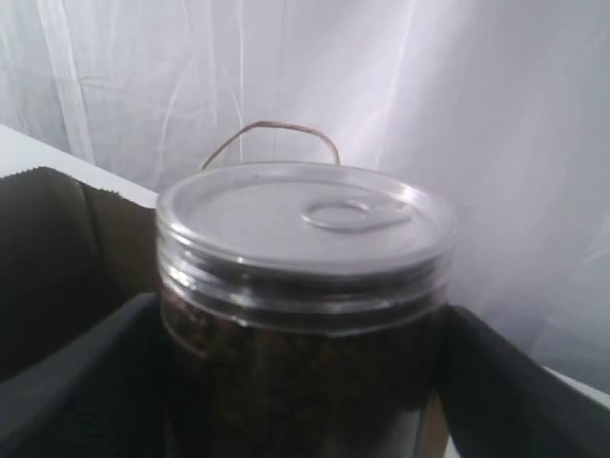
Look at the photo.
sideways move to the bag located at column 58, row 277: left: 128 millimetres
the bag located at column 58, row 277 distance along gripper axis: 123 millimetres
